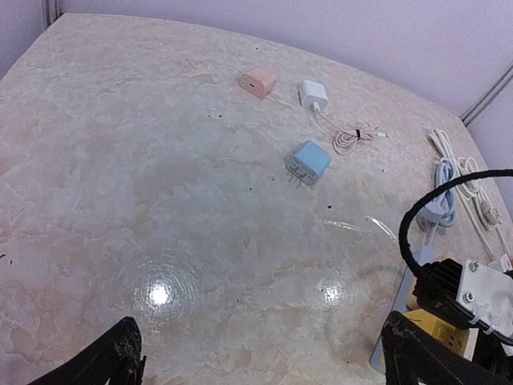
Aligning the fingers with the pink charger, as seen in the wrist camera, takes a vertical move of 6.3 cm up.
